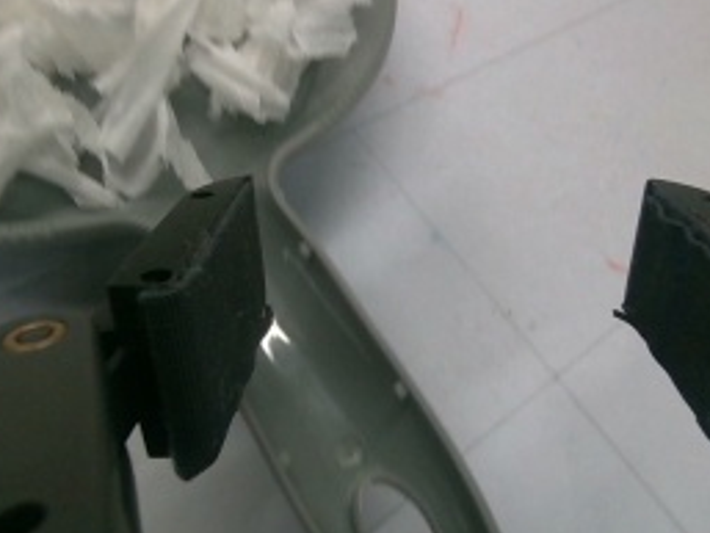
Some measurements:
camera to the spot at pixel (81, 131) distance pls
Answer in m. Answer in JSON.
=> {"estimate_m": 0.157}
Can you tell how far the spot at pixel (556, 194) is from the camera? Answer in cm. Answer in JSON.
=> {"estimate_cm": 17.6}
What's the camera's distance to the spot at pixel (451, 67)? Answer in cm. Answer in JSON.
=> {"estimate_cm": 19.4}
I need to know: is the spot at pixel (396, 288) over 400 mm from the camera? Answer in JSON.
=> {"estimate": false}
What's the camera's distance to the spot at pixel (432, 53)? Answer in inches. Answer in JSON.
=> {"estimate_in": 7.7}
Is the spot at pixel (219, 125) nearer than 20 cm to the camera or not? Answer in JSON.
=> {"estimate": true}
